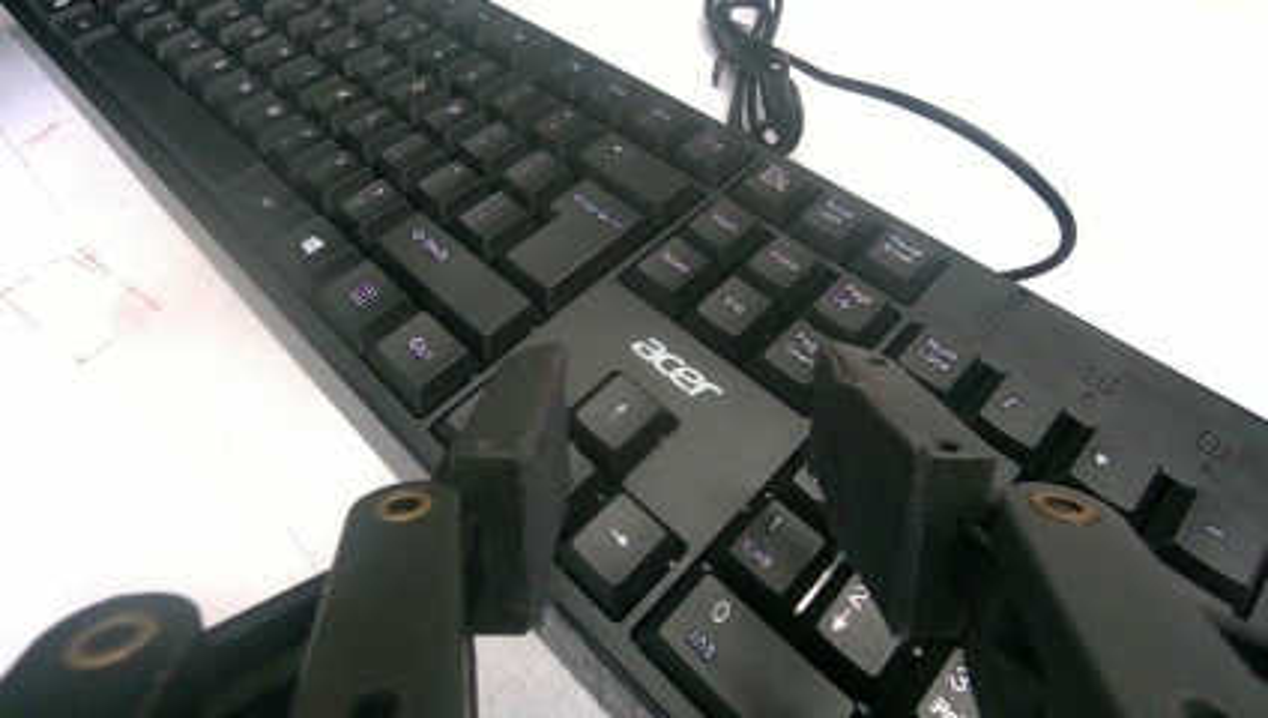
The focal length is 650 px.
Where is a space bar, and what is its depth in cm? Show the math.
Pixel: (186, 130)
Opposite edges: (149, 130), (185, 94)
Size in pixels = sqrt((185 - 149)^2 + (130 - 94)^2) = 51 px
True size ≈ 1.7 cm
Distance = focal length * true size / size in pixels = 650 * 1.7 / 51 = 21.7 cm
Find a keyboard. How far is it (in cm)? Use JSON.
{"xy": [468, 198], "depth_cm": 17.4}
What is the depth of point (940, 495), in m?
0.068
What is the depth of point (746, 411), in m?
0.138
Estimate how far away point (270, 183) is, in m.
0.180
